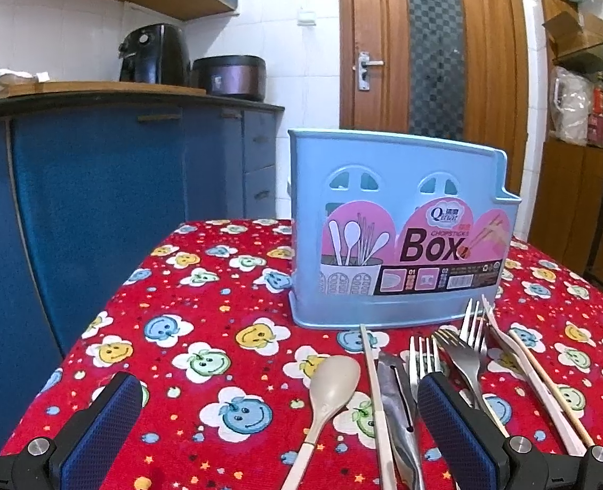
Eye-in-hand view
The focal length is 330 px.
the beige spoon near [332, 387] depth value	17.7 cm
the spot at [328, 14] camera depth	124.6 cm
distance from camera to the spot at [352, 50]	127.2 cm
sensor-to-spot at [279, 27] distance	131.8 cm
distance from the spot at [240, 202] to the beige spoon near [332, 387]	107.9 cm
